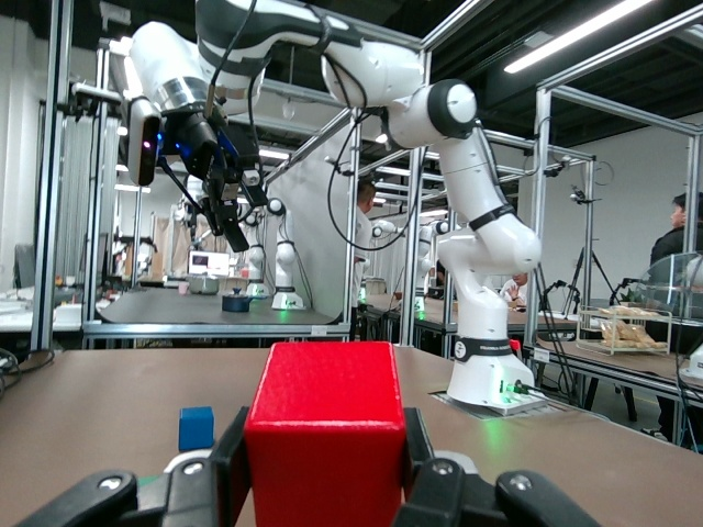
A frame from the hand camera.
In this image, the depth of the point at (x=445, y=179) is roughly 840 mm.
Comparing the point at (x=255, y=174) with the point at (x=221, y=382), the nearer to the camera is the point at (x=255, y=174).
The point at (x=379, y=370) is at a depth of 146 mm.
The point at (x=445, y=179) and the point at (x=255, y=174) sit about 382 mm from each other.
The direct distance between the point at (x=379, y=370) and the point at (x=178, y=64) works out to 634 mm.
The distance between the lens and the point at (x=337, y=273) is 2387 mm.
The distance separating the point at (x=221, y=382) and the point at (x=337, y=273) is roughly 1407 mm.
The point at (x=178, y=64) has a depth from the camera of 615 mm.
